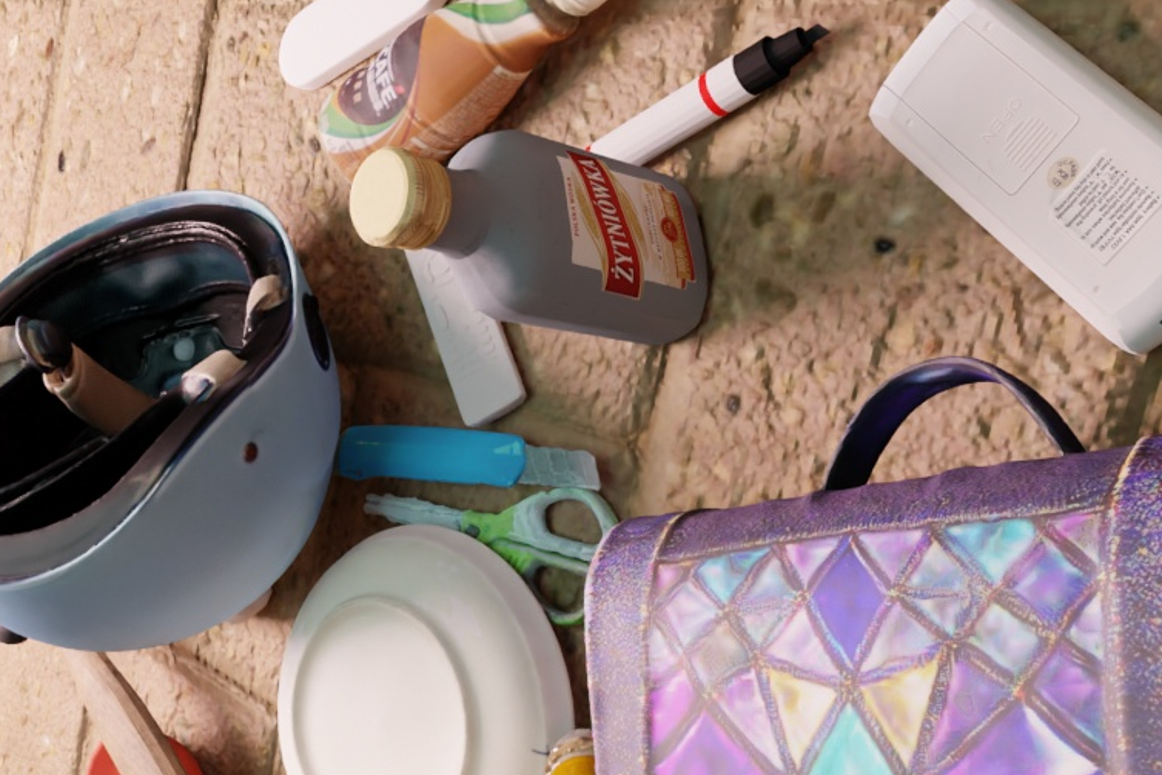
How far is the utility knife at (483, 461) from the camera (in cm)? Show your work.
Edge pixels: (337, 451), (595, 462)
Actual size across the view ≈ 12.4 cm
Size in pixels = √((595 − 337)² + (462 − 451)²) = 258 px
Focal length ≈ 1410 px
Depth = focal length × actual size ÷ size in pixels = 1410 × 12.4 ÷ 258 = 67.8 cm
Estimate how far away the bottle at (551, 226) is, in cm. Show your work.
Edge pixels: (349, 201), (709, 257)
Actual size across the view ≈ 14.1 cm
Size in pixels = √((709 − 349)² + (257 − 201)²) = 364 px
Depth = focal length × actual size ÷ size in pixels = 1410 × 14.1 ÷ 364 = 54.6 cm
